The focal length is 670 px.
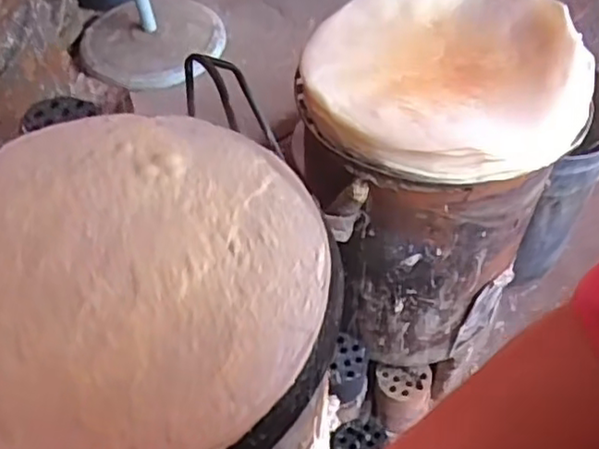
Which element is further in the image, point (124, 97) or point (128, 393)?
point (124, 97)

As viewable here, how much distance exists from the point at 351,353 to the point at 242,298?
2.102ft

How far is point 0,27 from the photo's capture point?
1.117m

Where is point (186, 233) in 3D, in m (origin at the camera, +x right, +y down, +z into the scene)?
(-0.104, 0.008, 0.617)

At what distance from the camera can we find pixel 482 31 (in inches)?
39.27

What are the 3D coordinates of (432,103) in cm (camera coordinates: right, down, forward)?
(17.9, -16.3, 89.1)

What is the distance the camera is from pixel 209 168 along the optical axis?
2.211ft

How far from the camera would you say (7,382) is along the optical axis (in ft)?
1.778

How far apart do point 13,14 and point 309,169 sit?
0.560 m

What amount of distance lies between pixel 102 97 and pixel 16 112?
264 mm

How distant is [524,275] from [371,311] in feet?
2.009

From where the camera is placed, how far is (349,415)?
1270mm

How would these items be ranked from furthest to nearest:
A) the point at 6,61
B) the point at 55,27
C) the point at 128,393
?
1. the point at 55,27
2. the point at 6,61
3. the point at 128,393

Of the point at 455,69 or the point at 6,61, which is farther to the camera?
the point at 6,61

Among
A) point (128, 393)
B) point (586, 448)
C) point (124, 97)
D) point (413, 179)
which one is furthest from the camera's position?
point (124, 97)

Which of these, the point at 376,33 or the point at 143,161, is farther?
the point at 376,33

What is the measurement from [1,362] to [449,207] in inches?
21.71

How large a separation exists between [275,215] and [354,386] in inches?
23.02

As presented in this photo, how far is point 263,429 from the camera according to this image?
0.516m

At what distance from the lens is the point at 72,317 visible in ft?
1.876

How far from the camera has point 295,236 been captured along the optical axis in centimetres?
61.5

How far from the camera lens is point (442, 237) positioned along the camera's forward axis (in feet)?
3.008

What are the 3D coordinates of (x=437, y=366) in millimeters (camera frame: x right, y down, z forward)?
(263, 270, 1256)
